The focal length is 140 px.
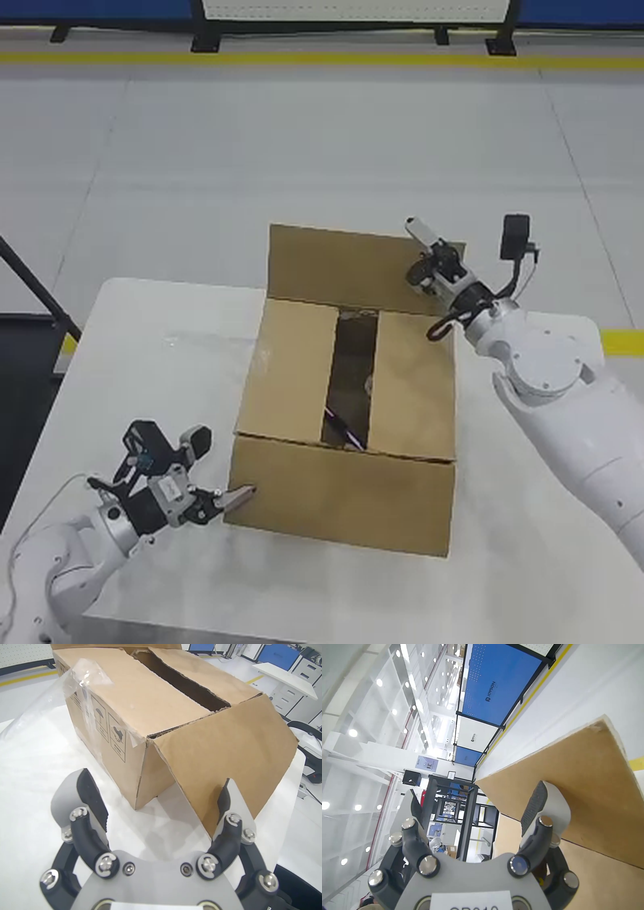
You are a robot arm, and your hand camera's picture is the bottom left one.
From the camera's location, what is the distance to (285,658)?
14.676 feet

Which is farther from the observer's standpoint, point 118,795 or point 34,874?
point 118,795

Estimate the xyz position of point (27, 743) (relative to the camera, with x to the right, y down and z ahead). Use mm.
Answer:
(-280, -70, 266)

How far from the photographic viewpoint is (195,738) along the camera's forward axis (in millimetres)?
146

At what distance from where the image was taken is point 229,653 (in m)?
4.632

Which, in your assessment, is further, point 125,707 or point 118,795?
point 118,795

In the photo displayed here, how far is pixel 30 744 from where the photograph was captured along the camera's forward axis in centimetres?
26.6

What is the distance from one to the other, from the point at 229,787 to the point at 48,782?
28.2cm

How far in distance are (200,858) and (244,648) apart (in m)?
8.223

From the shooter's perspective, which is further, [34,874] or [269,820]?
[269,820]

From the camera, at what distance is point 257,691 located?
0.252 meters

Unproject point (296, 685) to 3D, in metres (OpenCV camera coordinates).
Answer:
(1.196, -0.805, 1.086)

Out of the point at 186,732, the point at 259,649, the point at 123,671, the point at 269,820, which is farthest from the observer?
the point at 259,649

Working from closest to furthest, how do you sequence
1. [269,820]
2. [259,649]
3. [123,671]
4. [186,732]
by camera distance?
[186,732] < [123,671] < [269,820] < [259,649]

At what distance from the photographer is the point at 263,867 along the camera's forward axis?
0.074m

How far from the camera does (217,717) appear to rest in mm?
171

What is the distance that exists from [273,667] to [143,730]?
7.089 feet

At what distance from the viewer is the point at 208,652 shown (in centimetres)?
388.9

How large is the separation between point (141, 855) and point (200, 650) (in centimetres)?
508.6

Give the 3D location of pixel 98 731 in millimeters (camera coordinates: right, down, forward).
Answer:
(-90, -67, 194)

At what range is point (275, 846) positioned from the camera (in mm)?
262

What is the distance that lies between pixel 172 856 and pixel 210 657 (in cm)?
552.5

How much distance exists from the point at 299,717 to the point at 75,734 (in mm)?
3272
